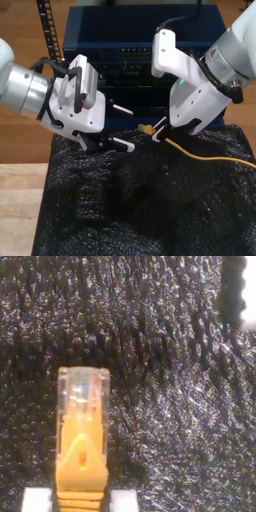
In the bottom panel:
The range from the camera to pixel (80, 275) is 15.6 inches.
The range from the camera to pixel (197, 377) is 15.7 inches.
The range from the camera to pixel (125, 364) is 15.5 inches.
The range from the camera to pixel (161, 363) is 15.6 inches.
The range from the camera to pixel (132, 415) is 15.4 inches.
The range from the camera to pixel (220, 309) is 15.8 inches.
